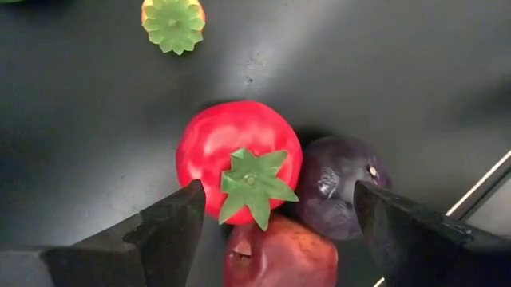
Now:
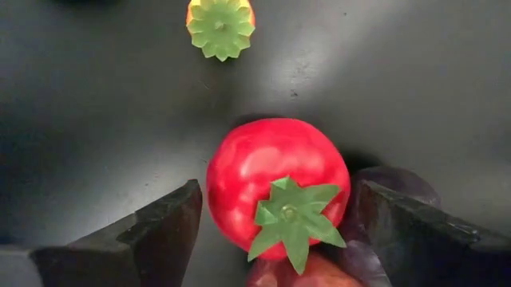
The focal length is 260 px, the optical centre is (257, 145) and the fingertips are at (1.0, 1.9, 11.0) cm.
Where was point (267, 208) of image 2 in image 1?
[229, 177]
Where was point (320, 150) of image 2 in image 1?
[272, 124]
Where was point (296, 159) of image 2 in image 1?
[251, 133]
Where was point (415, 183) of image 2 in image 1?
[357, 147]
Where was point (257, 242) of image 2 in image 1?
[225, 208]
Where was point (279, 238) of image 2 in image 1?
[244, 203]
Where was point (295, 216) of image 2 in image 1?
[256, 182]
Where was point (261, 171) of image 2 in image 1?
[222, 147]
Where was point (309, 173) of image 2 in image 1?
[263, 144]
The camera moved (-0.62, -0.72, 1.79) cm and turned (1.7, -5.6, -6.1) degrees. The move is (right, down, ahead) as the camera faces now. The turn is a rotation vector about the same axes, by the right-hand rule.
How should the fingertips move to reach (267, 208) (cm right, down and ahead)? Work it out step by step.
In image 1: (229, 177)
Lens distortion: small
Without the rotation = (229, 177) rotated by (-1.7, 5.6, 6.1) degrees = (251, 183)
Parallax in y = 183 - 208 = -25 px
Pixels from centre = 183 - 145 = 38 px
Depth = (focal length * move down - pixels from centre * move ahead) / parallax = (260 * (-0.72) - 38 * 1.79) / (-25) = (-187.2 - 68.02) / (-25) = -255.22 / (-25) = 10.2 cm
Right of the camera = (x - centre x) * depth / focal length = (267 - 257) * 10.2 / 260 = 0.4 cm
Down from the camera = (y - centre y) * depth / focal length = (208 - 145) * 10.2 / 260 = 2.5 cm
Offset = (right, down, depth) - fingertips = (0.4, 2.5, 10.2) - (1.0, 1.9, 11.0) = (-0.6, 0.6, -0.8) cm
Between the fingers? yes
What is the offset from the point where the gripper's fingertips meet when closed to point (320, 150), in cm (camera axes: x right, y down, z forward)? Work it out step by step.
In image 1: (272, 124)
Lens distortion: small
Without the rotation = (272, 124) rotated by (-1.7, 5.6, 6.1) degrees = (299, 135)
Parallax in x = 299 - 320 = -21 px
Pixels from centre = 299 - 257 = 42 px
Depth = (focal length * move right - pixels from centre * move ahead) / parallax = (260 * (-0.62) - 42 * 1.79) / (-21) = (-161.2 - 75.18) / (-21) = -236.38 / (-21) = 11.3 cm
Right of the camera = (x - centre x) * depth / focal length = (320 - 257) * 11.3 / 260 = 2.7 cm
Down from the camera = (y - centre y) * depth / focal length = (150 - 145) * 11.3 / 260 = 0.2 cm
Offset = (right, down, depth) - fingertips = (2.7, 0.2, 11.3) - (1.0, 1.9, 11.0) = (1.7, -1.7, 0.3) cm
Between the fingers? maybe
